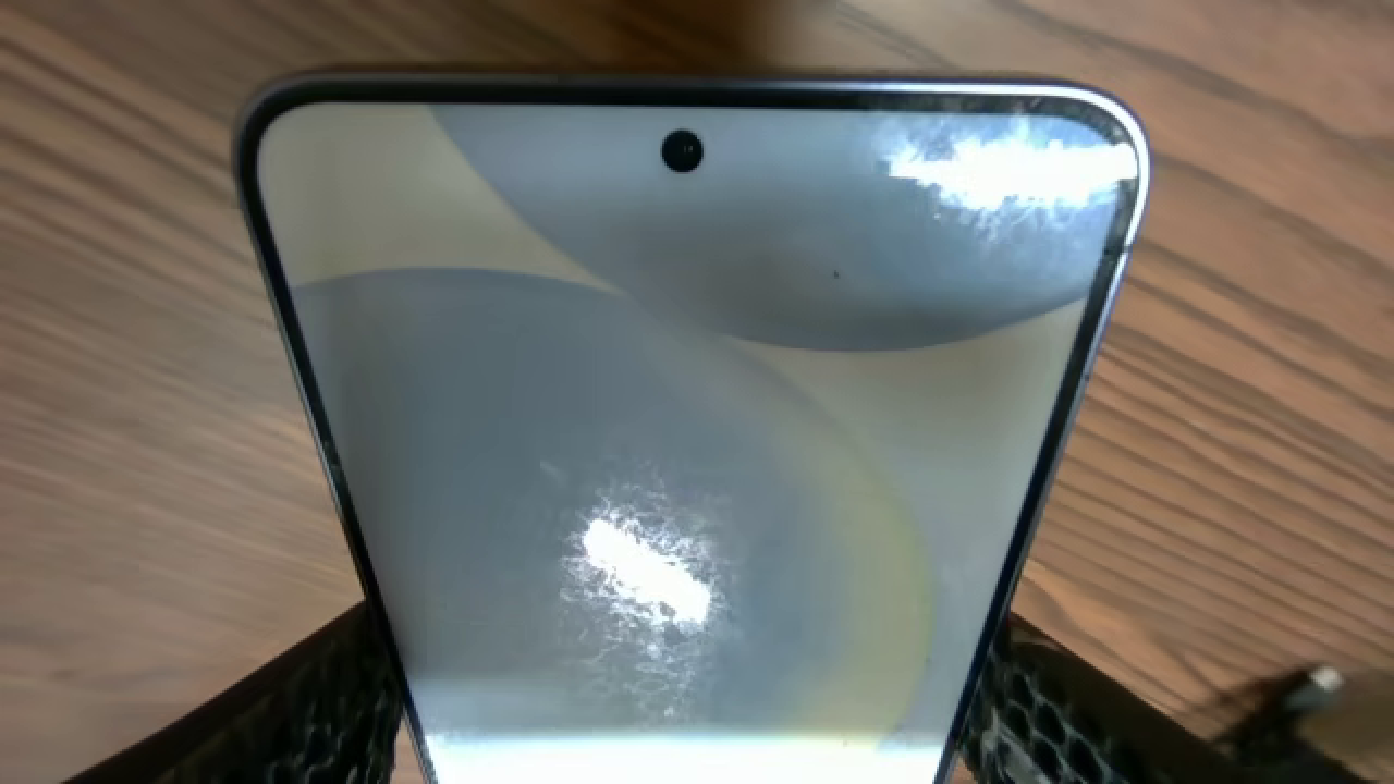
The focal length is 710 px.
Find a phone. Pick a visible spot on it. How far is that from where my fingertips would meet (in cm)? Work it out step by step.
Where the fingertips would meet: pixel (691, 644), depth ≈ 9.5 cm
Phone: pixel (698, 393), depth ≈ 6.8 cm
Ahead = object depth − fingertip depth = 6.8 − 9.5 = -2.7 cm
Right of the fingertips ≈ 0.1 cm
Down from the fingertips ≈ -3.4 cm
Straight-line distance = √(ahead² + right² + down²) = √((-2.7)² + 0.1² + (-3.4)²) = 4.3 cm
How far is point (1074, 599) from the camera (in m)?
0.21
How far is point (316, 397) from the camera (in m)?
0.07
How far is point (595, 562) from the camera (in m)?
0.08
